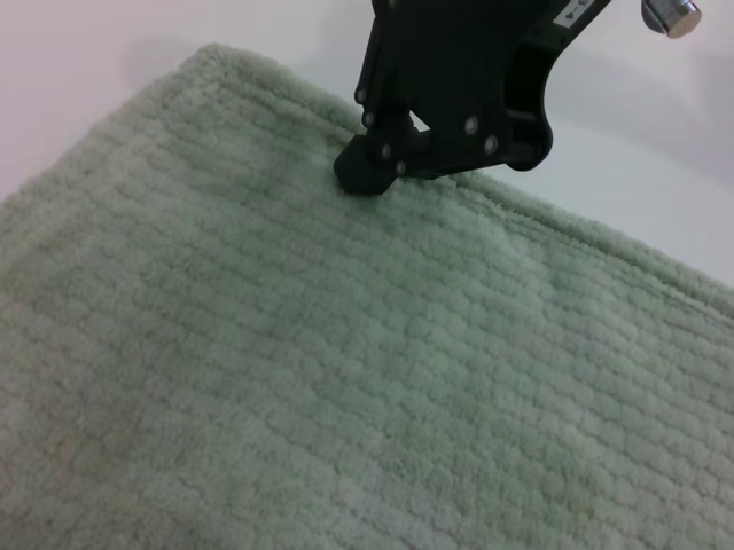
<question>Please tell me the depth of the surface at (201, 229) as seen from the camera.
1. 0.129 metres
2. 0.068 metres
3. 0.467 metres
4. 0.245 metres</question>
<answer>4. 0.245 metres</answer>
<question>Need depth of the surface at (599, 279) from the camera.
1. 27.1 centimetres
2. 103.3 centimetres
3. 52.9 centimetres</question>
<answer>1. 27.1 centimetres</answer>
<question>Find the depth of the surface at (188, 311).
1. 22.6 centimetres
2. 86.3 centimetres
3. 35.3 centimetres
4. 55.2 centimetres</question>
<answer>1. 22.6 centimetres</answer>
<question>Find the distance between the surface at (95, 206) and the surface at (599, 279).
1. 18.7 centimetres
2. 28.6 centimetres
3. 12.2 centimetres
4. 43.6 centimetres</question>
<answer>1. 18.7 centimetres</answer>
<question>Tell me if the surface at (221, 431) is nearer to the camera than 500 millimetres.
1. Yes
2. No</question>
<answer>1. Yes</answer>
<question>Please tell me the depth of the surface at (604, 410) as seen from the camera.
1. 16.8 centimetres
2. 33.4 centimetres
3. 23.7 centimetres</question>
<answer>3. 23.7 centimetres</answer>
